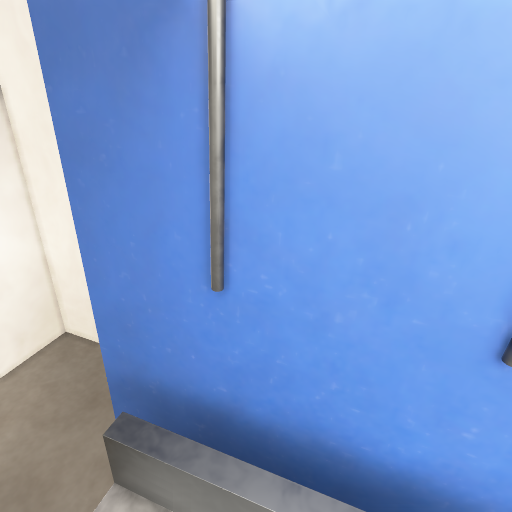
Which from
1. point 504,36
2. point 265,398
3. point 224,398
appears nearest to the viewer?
point 504,36

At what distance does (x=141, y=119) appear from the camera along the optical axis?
78.9cm

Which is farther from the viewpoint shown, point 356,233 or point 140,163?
point 140,163

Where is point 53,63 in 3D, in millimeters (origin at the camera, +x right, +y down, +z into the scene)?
(-502, -478, 811)

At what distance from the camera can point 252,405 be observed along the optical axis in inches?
42.14

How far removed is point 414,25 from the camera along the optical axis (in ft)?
1.777

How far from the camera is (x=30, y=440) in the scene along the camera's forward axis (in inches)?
77.55

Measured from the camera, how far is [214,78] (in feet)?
2.175

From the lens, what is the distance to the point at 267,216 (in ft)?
2.546

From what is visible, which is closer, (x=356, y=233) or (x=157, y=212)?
(x=356, y=233)

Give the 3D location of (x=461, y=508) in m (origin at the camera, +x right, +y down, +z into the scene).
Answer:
(0.587, 0.721, 0.934)

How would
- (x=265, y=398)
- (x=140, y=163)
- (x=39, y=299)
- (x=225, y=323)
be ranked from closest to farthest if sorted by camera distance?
(x=140, y=163), (x=225, y=323), (x=265, y=398), (x=39, y=299)

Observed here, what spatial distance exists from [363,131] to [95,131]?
667 millimetres

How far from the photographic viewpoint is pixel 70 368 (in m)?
2.480

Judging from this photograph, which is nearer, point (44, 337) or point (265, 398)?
point (265, 398)

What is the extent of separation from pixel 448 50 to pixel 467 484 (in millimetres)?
1057

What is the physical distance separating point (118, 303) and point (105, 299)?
0.178ft

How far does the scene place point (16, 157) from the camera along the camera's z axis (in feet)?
7.111

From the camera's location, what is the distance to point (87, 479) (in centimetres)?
179.2

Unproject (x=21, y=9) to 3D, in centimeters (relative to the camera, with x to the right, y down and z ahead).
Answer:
(-124.6, -131.0, 173.8)

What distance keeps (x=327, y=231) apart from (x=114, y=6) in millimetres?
670

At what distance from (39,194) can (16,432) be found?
1532mm

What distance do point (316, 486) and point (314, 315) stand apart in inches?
27.59
